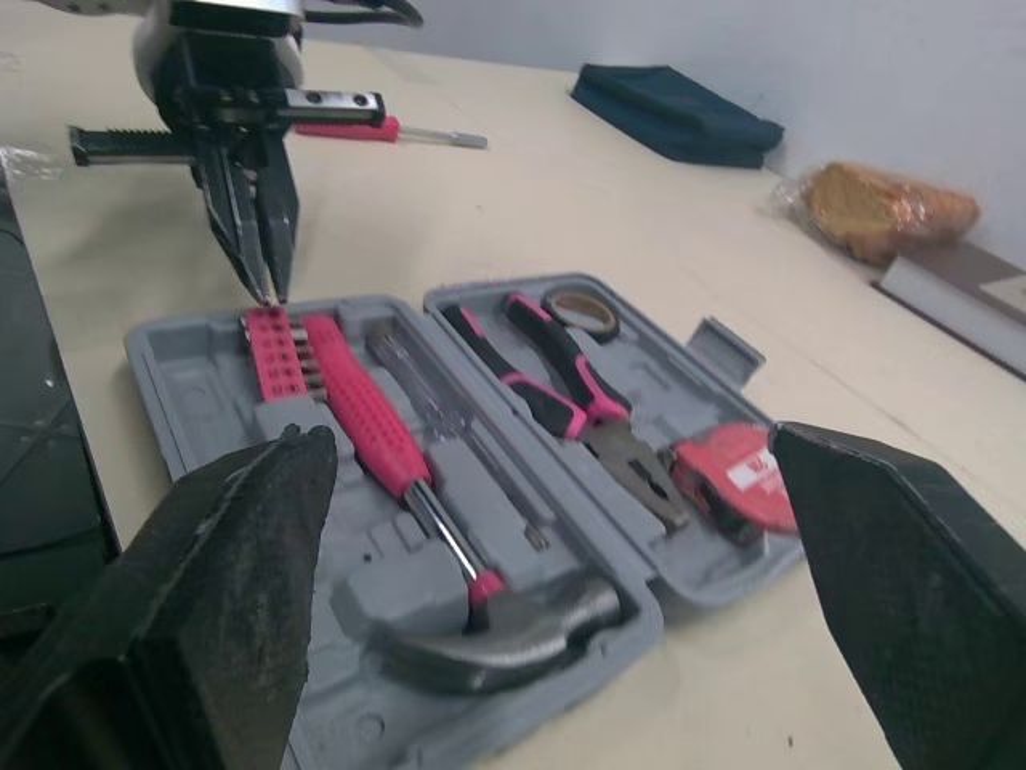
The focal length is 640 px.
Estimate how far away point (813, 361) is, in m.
0.415
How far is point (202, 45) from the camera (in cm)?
24.4
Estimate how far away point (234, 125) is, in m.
0.252
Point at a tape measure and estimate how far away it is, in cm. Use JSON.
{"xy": [725, 469], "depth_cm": 25.8}
